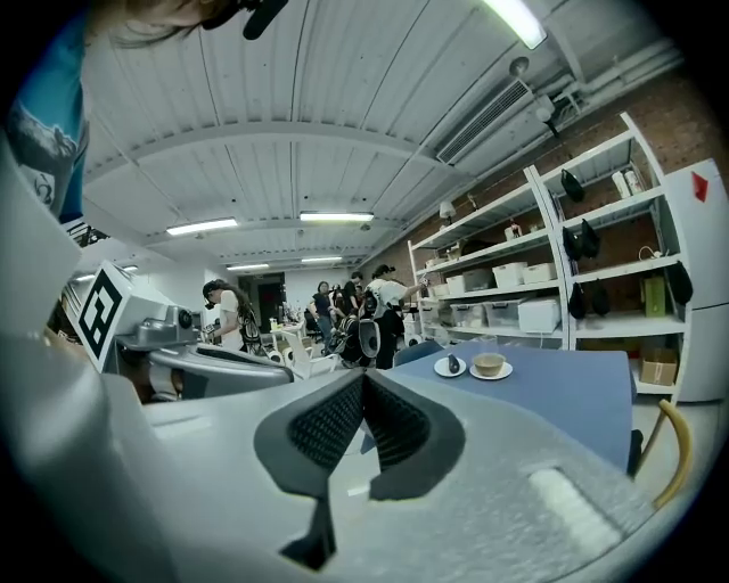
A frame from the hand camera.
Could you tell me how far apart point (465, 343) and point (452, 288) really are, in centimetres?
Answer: Around 128.1 centimetres
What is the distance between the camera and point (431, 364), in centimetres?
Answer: Around 69.8 centimetres
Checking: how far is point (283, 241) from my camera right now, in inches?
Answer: Around 159.4 inches
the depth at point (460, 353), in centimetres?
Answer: Around 74.6 centimetres
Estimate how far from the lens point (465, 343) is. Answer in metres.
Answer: Around 0.863 metres
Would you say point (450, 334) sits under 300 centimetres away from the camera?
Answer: Yes
